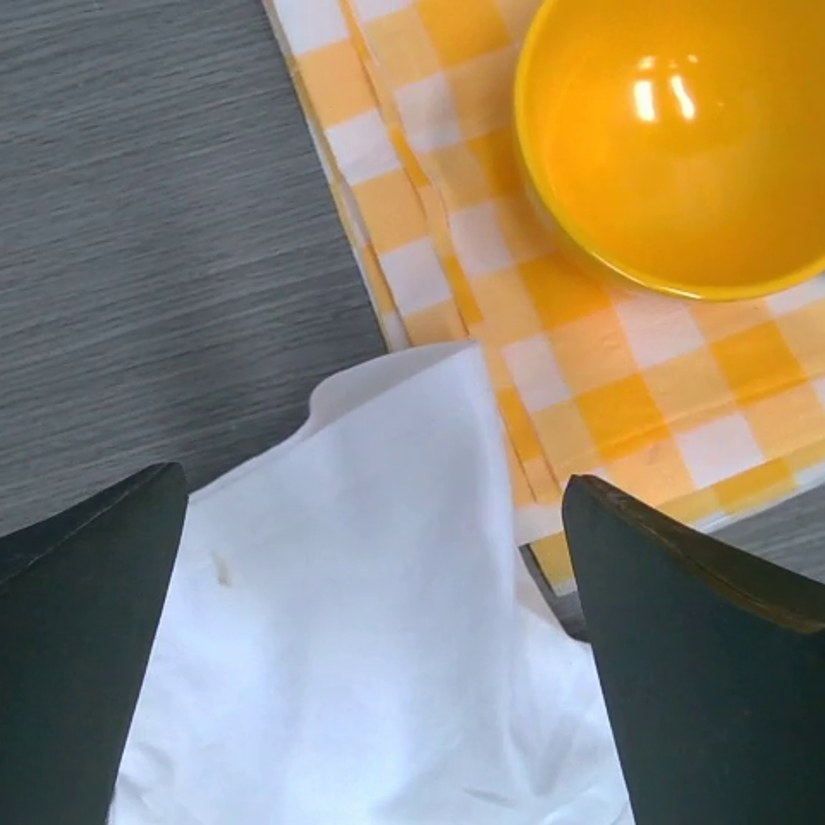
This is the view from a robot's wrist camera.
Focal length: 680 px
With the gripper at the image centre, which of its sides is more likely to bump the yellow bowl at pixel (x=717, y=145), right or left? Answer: Right.
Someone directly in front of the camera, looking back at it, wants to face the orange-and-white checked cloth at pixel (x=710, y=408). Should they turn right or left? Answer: Left.
